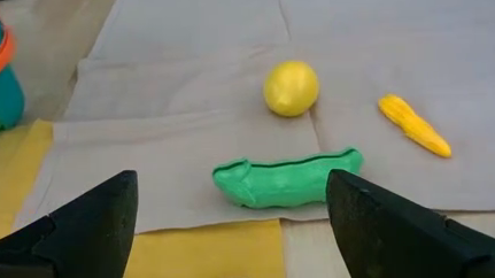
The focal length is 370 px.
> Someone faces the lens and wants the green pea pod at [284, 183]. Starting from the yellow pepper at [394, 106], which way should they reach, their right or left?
right
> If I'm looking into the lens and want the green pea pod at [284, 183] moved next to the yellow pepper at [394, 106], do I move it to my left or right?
left
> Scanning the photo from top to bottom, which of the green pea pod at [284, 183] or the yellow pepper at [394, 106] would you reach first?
the yellow pepper
